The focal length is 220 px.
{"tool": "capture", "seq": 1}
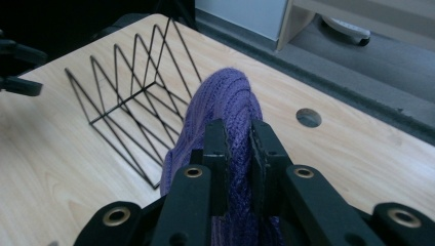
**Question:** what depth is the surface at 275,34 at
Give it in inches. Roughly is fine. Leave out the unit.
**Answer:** 59

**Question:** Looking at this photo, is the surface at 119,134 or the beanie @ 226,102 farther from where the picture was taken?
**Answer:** surface at 119,134

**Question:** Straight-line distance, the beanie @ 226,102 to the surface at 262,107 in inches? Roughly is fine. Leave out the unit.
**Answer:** 13

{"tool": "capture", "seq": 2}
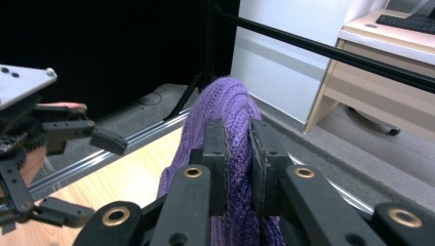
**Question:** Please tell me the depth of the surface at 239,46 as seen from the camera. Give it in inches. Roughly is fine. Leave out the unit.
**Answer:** 66

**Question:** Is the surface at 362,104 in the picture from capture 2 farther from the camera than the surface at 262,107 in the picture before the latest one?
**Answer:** yes

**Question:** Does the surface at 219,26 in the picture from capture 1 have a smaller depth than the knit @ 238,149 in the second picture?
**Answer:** no

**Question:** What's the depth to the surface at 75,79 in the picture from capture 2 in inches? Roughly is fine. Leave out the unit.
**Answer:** 50

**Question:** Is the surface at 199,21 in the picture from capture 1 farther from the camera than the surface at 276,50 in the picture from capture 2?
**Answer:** yes

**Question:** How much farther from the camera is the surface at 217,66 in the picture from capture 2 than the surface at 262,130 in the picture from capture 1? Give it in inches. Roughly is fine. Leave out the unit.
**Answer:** 60

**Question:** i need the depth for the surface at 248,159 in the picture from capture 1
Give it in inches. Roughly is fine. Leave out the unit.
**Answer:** 4

